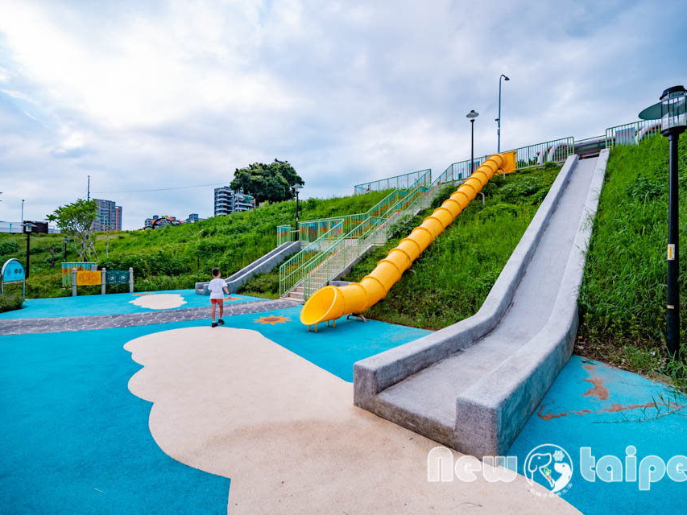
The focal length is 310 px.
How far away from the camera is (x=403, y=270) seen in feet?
30.0

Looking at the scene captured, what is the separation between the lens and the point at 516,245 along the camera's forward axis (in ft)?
27.6

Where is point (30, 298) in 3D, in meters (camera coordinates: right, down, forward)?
(-13.27, 1.73, 13.38)

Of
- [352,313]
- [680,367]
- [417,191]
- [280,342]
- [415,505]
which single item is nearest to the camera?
[415,505]

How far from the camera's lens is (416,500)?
2.16m

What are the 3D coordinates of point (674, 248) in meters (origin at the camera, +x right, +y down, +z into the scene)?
(4.63, -0.13, 4.17)

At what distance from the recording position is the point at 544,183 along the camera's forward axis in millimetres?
12629

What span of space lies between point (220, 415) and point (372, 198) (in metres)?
19.4

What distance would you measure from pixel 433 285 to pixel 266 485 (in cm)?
671

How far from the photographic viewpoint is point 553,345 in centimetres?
389

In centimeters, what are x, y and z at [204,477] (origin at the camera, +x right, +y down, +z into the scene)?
(-108, 172, 243)

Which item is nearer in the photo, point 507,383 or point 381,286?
point 507,383

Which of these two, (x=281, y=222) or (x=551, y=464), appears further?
(x=281, y=222)

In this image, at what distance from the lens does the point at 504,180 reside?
1478cm

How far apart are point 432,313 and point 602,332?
321 cm

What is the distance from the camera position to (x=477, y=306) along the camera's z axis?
22.6 feet

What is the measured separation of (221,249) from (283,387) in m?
18.4

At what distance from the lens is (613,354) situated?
4.70 m

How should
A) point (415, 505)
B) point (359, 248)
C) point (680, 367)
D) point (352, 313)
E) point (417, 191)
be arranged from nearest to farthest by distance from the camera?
point (415, 505) → point (680, 367) → point (352, 313) → point (359, 248) → point (417, 191)

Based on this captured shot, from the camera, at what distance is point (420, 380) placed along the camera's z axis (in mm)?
3819

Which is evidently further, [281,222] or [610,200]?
[281,222]

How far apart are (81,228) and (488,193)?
2354 cm

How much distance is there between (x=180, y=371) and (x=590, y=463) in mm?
5095
